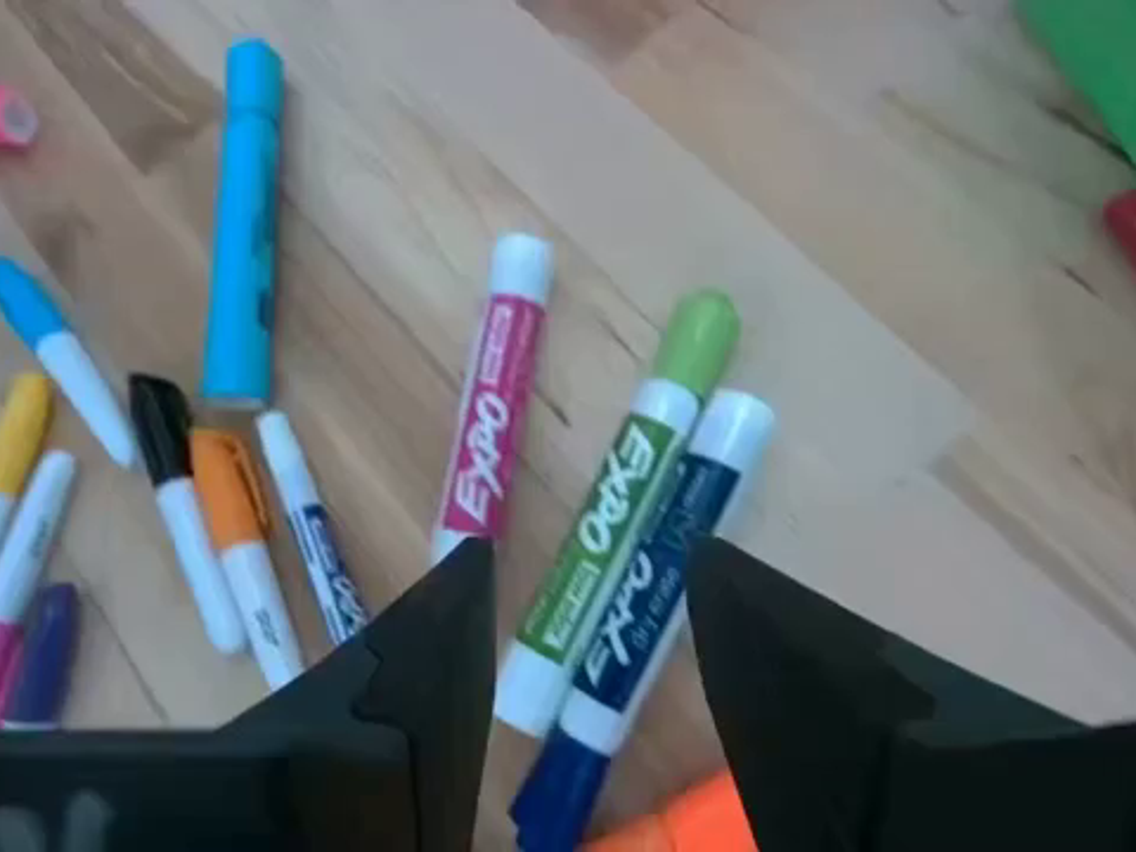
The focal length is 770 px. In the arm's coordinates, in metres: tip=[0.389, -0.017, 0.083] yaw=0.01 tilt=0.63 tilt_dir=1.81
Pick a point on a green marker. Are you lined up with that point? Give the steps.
Green marker: at (696, 344)
Where the gripper would land if lowered vertically: (617, 587)
Error right in the picture ≈ 0.022 m
Error up in the picture ≈ 0.062 m
Picture right, in the arm's axes = (cos(yaw), sin(yaw)) = (cos(0.01), sin(0.01)) = (1.000, 0.010)
Picture up, in the arm's axes = (-sin(yaw), cos(yaw)) = (-0.010, 1.000)
Move = error right × picture right + error up × picture up = 0.022 × (1.000, 0.010) + 0.062 × (-0.010, 1.000) = (0.021, 0.062) m
New position = tip + move = (0.389, -0.017) + (0.021, 0.062) = (0.410, 0.045) m
Distance to move = √(0.021² + 0.062²) = 0.065 m
Lined up (within 0.02 m)? 0.065 ≥ 0.02, so no
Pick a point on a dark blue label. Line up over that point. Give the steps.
Dark blue label: at (649, 592)
Where the gripper would land if lowered vertically: (617, 587)
Error right in the picture ≈ 0.007 m
Error up in the picture ≈ -0.001 m
Picture right, in the arm's axes = (cos(yaw), sin(yaw)) = (cos(0.01), sin(0.01)) = (1.000, 0.010)
Picture up, in the arm's axes = (-sin(yaw), cos(yaw)) = (-0.010, 1.000)
Move = error right × picture right + error up × picture up = 0.007 × (1.000, 0.010) + (-0.001) × (-0.010, 1.000) = (0.007, -0.001) m
New position = tip + move = (0.389, -0.017) + (0.007, -0.001) = (0.396, -0.018) m
Distance to move = √(0.007² + (-0.001)²) = 0.007 m
Lined up already (within 0.02 m)? 0.007 < 0.02, so yes
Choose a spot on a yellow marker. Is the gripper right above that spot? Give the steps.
Yellow marker: at (24, 417)
Where the gripper would land if lowered vertically: (617, 587)
Error right in the picture ≈ -0.177 m
Error up in the picture ≈ 0.052 m
Picture right, in the arm's axes = (cos(yaw), sin(yaw)) = (cos(0.01), sin(0.01)) = (1.000, 0.010)
Picture up, in the arm's axes = (-sin(yaw), cos(yaw)) = (-0.010, 1.000)
Move = error right × picture right + error up × picture up = -0.177 × (1.000, 0.010) + 0.052 × (-0.010, 1.000) = (-0.178, 0.050) m
New position = tip + move = (0.389, -0.017) + (-0.178, 0.050) = (0.211, 0.033) m
Distance to move = √((-0.178)² + 0.050²) = 0.185 m
Lined up (within 0.02 m)? 0.185 ≥ 0.02, so no
